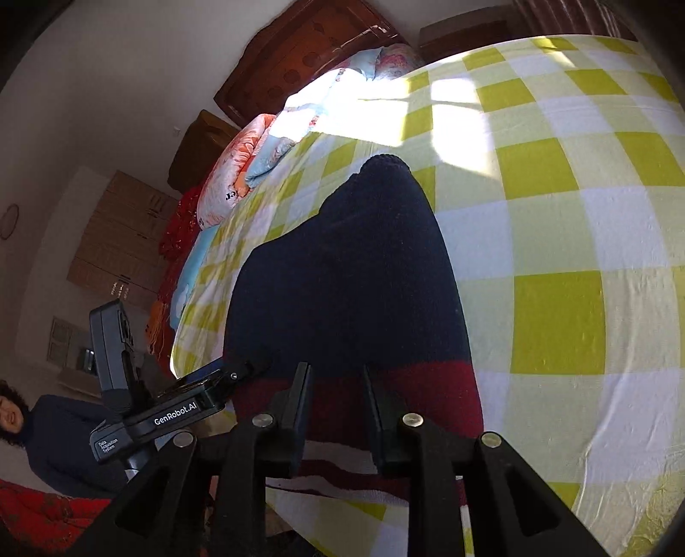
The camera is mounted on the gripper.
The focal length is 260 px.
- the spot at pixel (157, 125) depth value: 1.859 meters
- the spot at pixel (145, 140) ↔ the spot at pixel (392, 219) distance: 3.518 meters
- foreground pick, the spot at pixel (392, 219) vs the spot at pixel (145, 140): the spot at pixel (392, 219)
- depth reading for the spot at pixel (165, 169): 2.620 meters
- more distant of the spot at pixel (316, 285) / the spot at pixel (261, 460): the spot at pixel (316, 285)
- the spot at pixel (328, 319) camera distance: 0.163 meters
